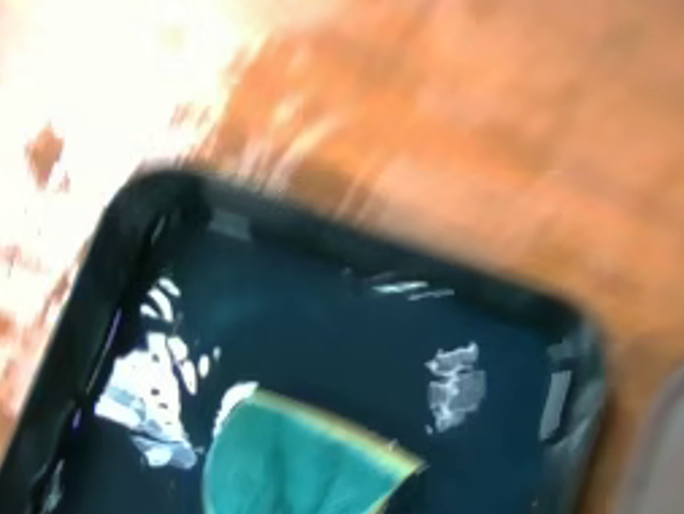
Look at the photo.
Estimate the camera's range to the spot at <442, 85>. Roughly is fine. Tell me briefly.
The depth is 37 cm.
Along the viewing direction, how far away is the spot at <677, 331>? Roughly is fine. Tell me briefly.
34 cm from the camera.
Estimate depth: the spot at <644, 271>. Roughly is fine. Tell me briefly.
It's roughly 35 cm from the lens.
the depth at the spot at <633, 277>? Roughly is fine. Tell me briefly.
That's 35 cm.
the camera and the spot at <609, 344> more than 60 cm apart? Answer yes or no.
No.
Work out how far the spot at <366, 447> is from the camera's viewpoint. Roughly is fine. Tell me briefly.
The spot at <366, 447> sits about 31 cm away.
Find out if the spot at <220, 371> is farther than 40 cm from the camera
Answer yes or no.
No.
